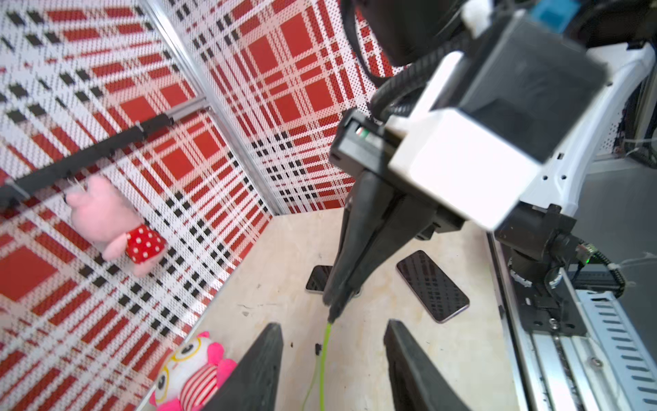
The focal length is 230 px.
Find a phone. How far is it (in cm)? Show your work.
Position in the image: (443, 298)
Opposite edges: (417, 296), (446, 274)
Apparent size = sqrt((446 - 417)^2 + (296 - 274)^2) = 36 px
True size: about 7.0 cm
Depth = focal length * true size / apparent size = 230 * 7.0 / 36 = 44.7 cm
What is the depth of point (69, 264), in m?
0.472
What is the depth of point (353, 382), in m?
0.387
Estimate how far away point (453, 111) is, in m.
0.061
